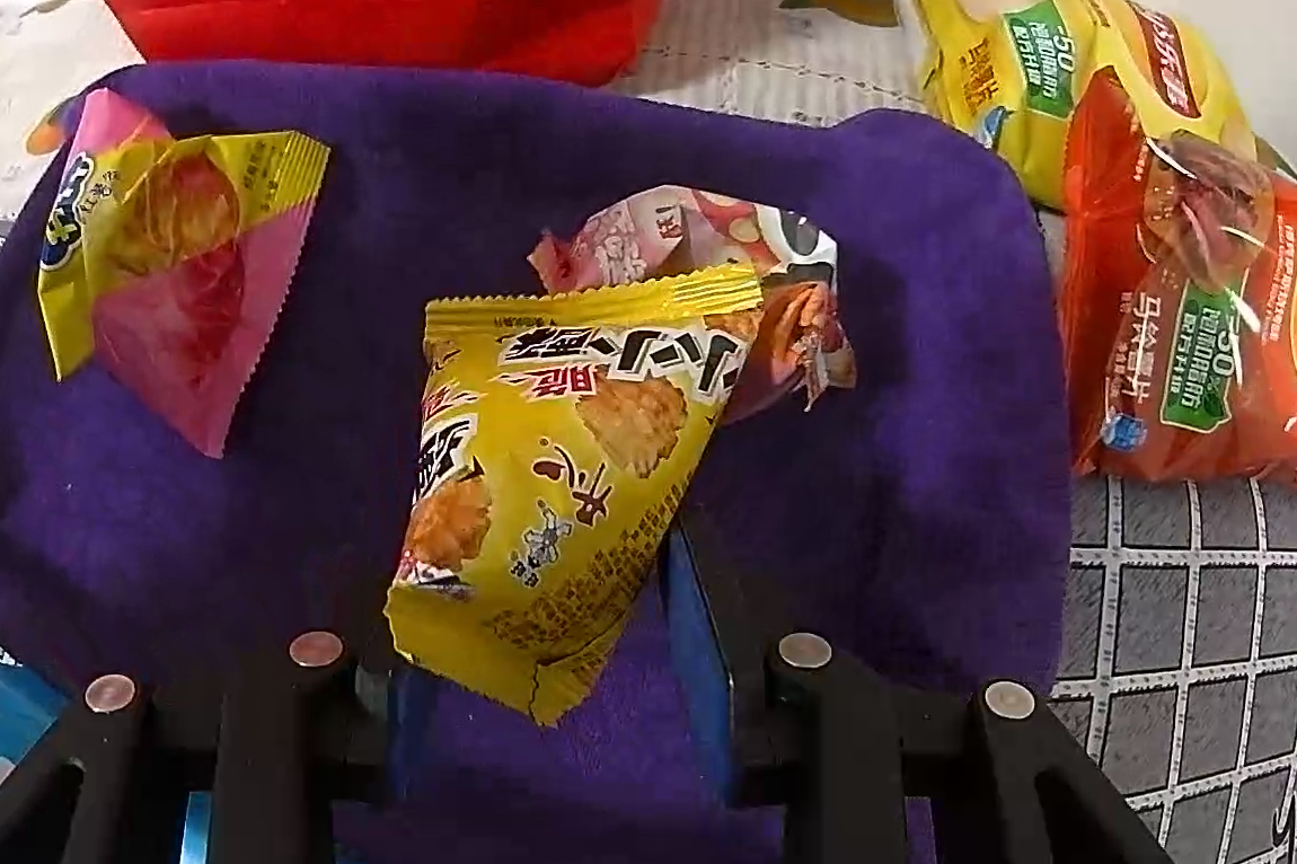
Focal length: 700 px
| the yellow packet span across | 0.04 metres |
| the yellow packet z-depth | 0.09 metres |
